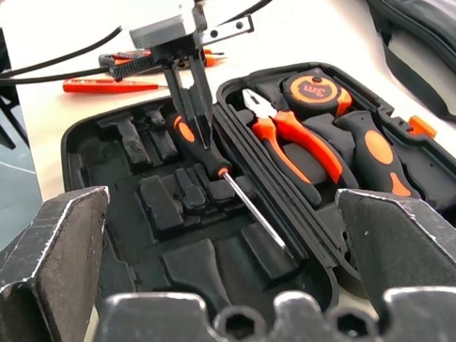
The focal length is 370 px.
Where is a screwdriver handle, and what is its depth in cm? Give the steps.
Location: (377, 161)
Endpoints: (358, 170), (393, 149)
Size in pixels = √((393 − 358)² + (170 − 149)²) = 41 px
Physical size ≈ 3.4 cm
Distance = focal length × physical size / size in pixels = 370 × 3.4 / 41 = 30.7 cm
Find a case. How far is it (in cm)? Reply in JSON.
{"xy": [180, 234], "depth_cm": 27.3}
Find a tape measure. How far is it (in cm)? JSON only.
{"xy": [310, 91], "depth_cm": 35.7}
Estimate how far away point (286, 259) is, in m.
0.25
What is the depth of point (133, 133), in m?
0.33
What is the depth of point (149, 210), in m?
0.28
